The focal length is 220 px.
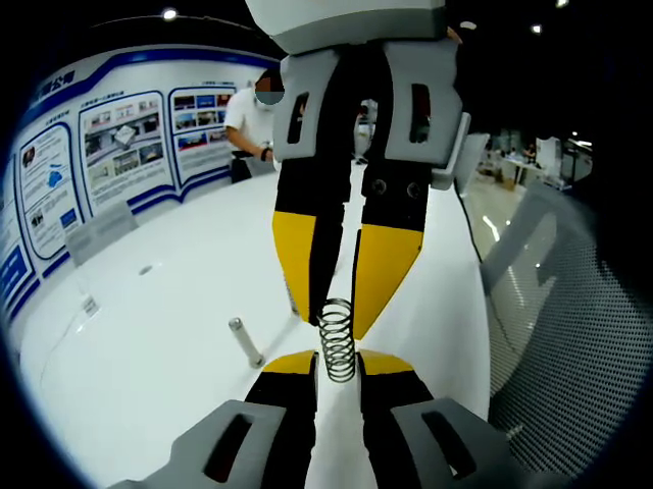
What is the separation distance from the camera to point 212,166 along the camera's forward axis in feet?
6.93

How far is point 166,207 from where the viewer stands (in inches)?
67.30

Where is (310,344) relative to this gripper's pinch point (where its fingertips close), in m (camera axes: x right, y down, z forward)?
(-0.025, 0.035, 0.085)

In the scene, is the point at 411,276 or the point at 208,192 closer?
the point at 411,276

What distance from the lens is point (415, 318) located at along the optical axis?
219mm

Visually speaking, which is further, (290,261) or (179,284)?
(179,284)

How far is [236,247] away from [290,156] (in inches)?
14.81

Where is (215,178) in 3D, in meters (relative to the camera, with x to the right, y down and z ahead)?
(-1.377, -0.851, 2.203)

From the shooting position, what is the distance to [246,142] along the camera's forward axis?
108.7 centimetres

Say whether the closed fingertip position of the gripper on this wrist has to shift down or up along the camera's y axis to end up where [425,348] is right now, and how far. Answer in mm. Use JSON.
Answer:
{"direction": "down", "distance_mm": 37}

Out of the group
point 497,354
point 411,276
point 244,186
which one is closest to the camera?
point 497,354

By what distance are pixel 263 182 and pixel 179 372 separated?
40.56 inches

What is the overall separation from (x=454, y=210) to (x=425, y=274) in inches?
12.93

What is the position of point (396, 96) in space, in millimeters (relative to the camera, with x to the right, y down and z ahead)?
(23, -55, 61)

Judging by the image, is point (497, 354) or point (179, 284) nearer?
point (497, 354)

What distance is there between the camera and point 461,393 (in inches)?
5.15

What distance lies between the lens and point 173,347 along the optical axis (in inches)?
7.38

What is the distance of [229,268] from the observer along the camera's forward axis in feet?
1.11

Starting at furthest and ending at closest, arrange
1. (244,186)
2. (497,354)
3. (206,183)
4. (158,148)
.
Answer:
(206,183), (158,148), (244,186), (497,354)

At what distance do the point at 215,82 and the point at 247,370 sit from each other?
9.424 feet

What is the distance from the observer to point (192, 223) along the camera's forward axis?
59.3 cm

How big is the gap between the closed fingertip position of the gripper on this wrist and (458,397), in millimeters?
124

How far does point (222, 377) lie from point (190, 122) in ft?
8.26

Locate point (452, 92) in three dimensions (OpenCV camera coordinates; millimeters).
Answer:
(42, -56, 52)

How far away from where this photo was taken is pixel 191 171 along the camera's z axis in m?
1.87

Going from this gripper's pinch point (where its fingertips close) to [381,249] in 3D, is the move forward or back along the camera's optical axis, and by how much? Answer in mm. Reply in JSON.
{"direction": "back", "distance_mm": 49}

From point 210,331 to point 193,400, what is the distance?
94mm
